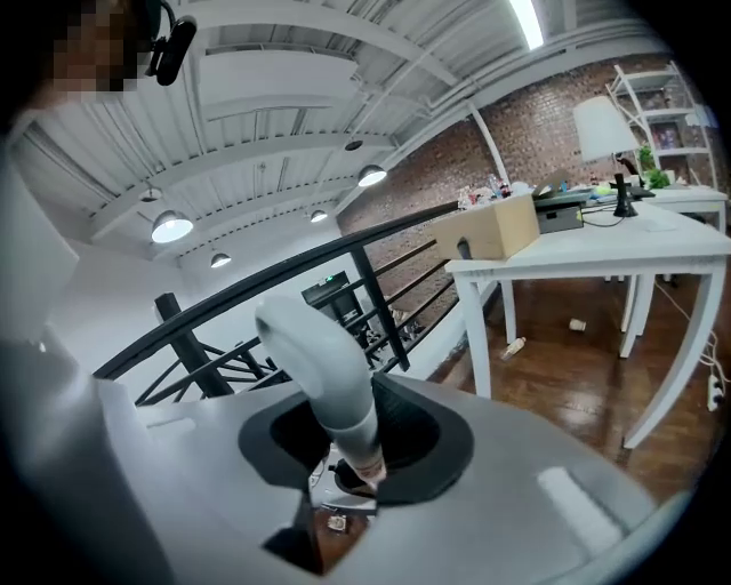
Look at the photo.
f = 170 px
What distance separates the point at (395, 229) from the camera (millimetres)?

Roughly 959 millimetres from the viewpoint.

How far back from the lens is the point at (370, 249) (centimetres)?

Approximately 558.0 centimetres.

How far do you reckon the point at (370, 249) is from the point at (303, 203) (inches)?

Looks like 106.5 inches.

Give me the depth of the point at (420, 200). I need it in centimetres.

Estimated at 340.9 centimetres.

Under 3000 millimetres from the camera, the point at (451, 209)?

yes

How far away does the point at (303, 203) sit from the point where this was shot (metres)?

Approximately 5.247 metres.

